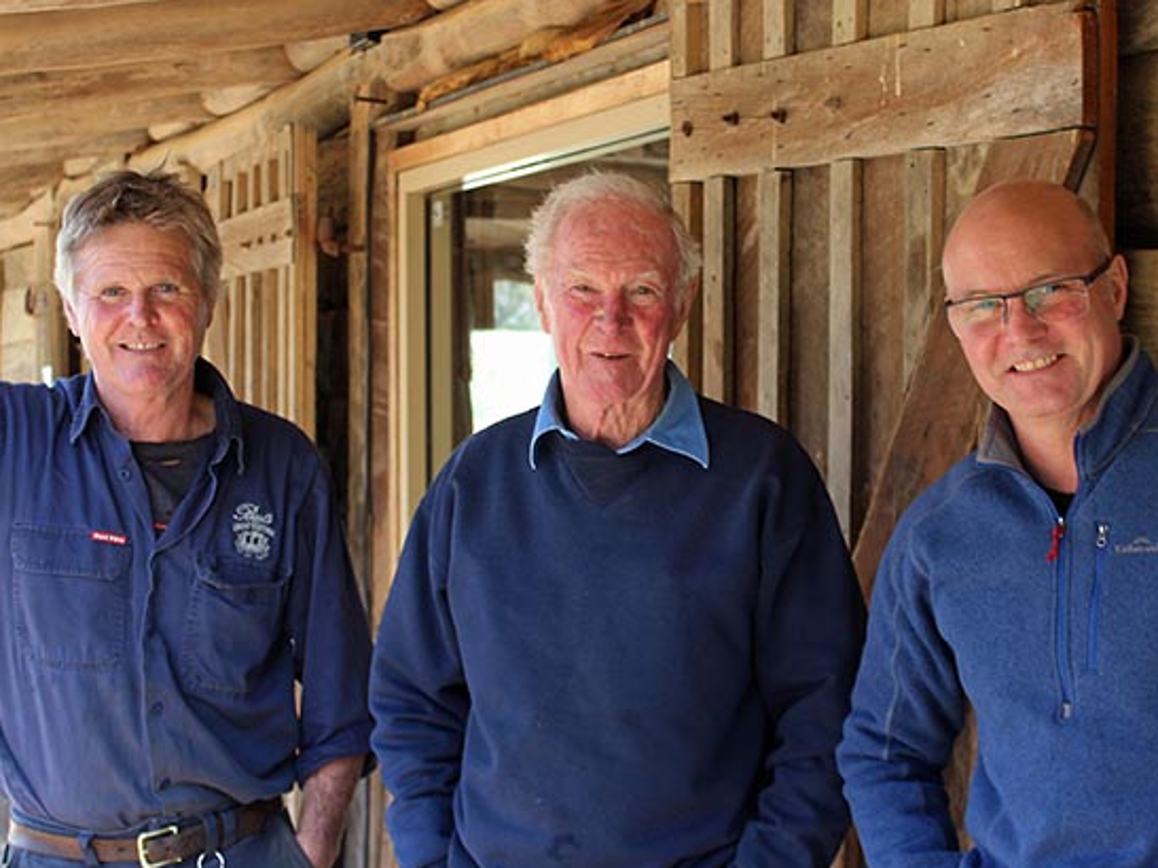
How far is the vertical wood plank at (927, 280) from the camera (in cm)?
242.6
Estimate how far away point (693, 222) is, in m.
2.986
